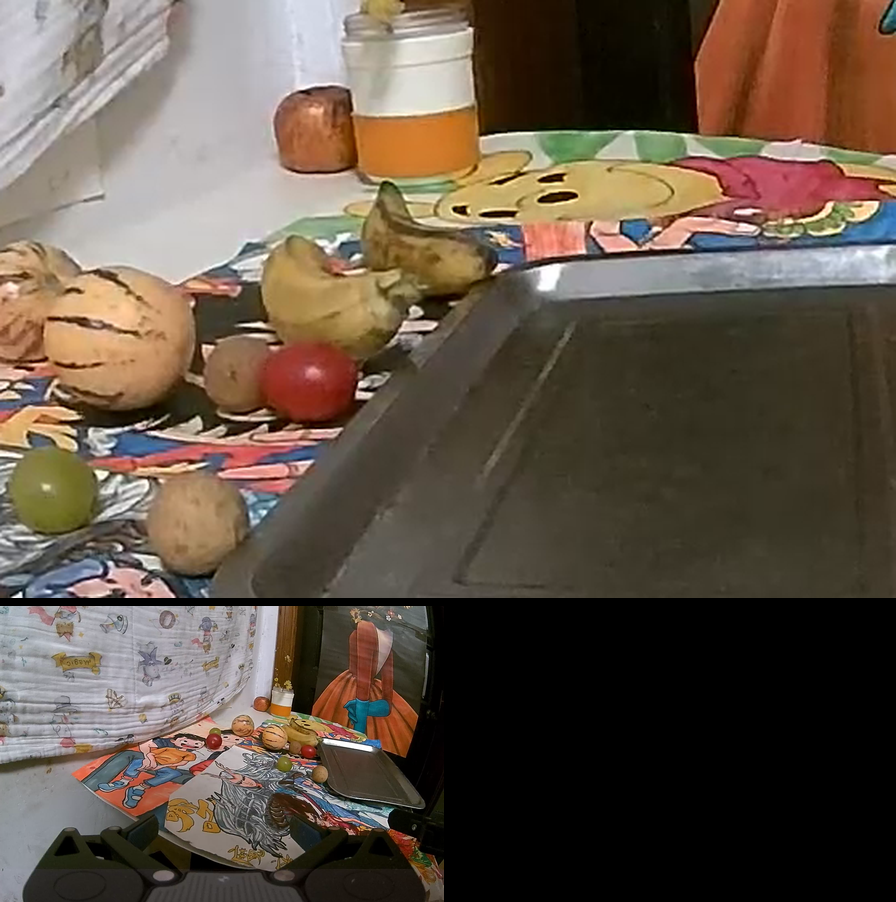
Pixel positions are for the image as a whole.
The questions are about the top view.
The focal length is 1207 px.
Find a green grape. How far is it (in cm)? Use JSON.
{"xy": [54, 493], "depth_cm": 34.1}
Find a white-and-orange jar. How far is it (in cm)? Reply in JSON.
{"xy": [413, 95], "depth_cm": 71.2}
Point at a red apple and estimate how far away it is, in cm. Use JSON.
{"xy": [314, 125], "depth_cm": 77.9}
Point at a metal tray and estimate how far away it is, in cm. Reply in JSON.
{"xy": [688, 480], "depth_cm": 33.6}
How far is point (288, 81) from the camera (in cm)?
84.6
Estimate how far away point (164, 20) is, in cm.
68.8
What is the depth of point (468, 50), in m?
0.72
